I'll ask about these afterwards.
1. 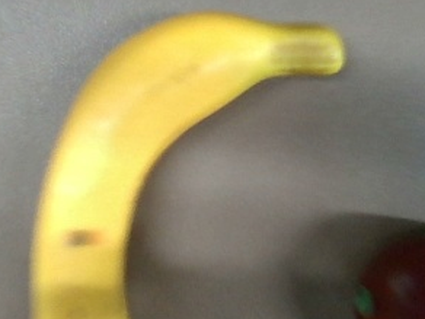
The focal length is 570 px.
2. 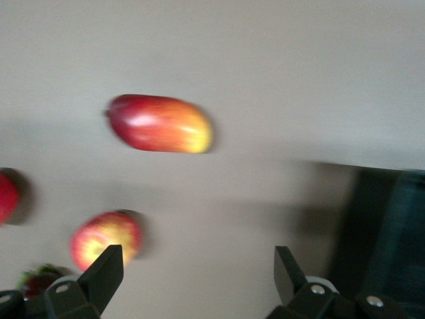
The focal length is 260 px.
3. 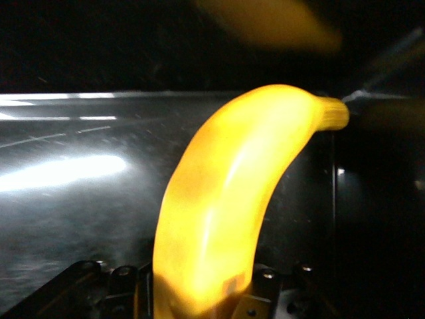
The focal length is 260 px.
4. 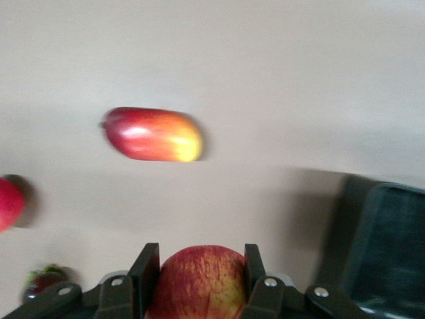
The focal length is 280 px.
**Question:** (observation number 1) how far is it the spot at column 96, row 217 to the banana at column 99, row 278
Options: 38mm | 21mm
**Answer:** 21mm

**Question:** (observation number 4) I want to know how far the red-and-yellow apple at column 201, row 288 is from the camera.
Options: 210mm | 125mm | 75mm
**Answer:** 125mm

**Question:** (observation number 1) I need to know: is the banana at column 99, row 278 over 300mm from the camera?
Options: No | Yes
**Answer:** No

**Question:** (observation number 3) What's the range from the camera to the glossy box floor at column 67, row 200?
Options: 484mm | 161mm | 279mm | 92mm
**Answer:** 161mm

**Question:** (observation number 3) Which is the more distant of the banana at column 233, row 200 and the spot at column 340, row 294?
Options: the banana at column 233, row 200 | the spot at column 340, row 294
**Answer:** the spot at column 340, row 294

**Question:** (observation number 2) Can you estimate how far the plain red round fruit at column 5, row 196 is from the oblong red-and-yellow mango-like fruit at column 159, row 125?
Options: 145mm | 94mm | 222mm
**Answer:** 222mm

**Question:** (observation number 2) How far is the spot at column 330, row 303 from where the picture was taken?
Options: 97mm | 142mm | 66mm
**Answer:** 97mm

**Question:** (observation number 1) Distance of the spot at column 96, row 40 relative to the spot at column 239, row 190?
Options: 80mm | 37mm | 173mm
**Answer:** 80mm

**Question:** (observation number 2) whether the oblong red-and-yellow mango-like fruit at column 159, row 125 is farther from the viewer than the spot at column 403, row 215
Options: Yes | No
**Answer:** No

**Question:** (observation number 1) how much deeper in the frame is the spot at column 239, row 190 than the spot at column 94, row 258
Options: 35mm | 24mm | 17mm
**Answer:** 35mm

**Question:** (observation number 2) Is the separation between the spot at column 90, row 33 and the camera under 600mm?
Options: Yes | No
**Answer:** Yes

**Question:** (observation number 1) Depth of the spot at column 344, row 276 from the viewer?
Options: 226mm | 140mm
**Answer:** 226mm

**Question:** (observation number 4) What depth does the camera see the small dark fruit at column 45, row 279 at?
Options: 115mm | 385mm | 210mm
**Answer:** 385mm

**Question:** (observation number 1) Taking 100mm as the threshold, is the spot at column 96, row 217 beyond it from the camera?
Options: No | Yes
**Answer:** Yes

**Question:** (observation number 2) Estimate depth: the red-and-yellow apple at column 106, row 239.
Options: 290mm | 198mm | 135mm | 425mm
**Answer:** 290mm

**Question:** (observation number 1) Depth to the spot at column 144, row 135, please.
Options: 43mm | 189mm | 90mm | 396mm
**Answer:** 189mm

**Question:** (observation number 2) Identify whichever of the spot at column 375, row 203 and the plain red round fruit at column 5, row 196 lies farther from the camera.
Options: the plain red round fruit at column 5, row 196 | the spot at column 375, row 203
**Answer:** the plain red round fruit at column 5, row 196

